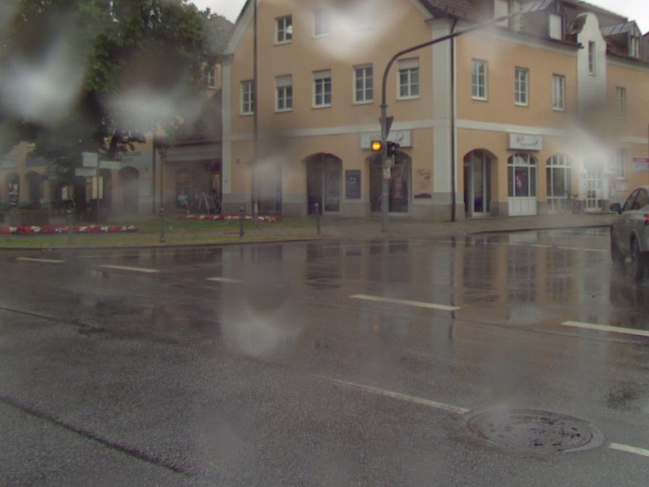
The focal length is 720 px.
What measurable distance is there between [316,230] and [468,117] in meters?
9.84

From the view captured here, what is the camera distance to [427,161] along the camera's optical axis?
2875 centimetres

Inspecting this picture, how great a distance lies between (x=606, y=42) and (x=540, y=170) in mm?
8787

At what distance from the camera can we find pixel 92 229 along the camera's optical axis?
91.7ft

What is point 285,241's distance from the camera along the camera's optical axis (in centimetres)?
2180

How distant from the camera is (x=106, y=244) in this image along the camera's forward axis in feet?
69.4

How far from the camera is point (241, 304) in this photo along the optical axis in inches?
1386

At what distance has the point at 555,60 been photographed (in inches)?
1297

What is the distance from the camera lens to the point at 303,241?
2192cm

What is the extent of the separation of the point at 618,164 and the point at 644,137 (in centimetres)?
319

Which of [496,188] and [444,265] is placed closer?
[444,265]

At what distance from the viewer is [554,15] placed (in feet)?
109

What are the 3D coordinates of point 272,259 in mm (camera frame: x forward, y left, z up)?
(37631, 2652, -768)

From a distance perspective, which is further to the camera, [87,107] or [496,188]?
[496,188]

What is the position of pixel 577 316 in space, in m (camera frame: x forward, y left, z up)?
(34.59, -11.98, -3.32)

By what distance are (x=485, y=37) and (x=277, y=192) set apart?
13.3 meters

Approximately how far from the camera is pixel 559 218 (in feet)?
107

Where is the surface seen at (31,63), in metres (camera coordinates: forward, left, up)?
(24.37, 10.12, 6.03)

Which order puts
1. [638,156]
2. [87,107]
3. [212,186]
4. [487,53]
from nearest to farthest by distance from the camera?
[87,107] < [487,53] < [638,156] < [212,186]

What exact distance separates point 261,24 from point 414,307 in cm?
1493

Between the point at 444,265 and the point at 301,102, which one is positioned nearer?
the point at 444,265

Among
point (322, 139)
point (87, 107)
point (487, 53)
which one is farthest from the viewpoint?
point (322, 139)

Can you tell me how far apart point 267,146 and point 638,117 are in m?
20.3
